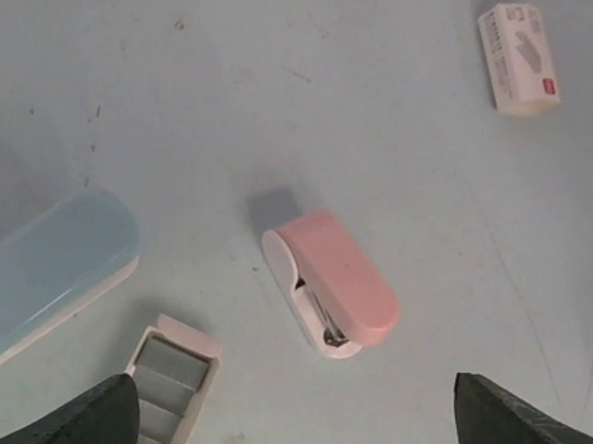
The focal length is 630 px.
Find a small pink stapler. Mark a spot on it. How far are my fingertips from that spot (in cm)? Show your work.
Where the fingertips would meet: pixel (295, 388), depth ≈ 14.9 cm
Small pink stapler: pixel (338, 293), depth ≈ 24.5 cm
Ahead = object depth − fingertip depth = 24.5 − 14.9 = 9.6 cm
Right of the fingertips ≈ 1.6 cm
Down from the fingertips ≈ -2.6 cm
Distance = √(ahead² + right² + down²) = √(9.6² + 1.6² + (-2.6)²) = 10.1 cm
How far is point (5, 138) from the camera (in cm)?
25.0
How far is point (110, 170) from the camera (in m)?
0.26
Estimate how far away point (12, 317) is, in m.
0.20
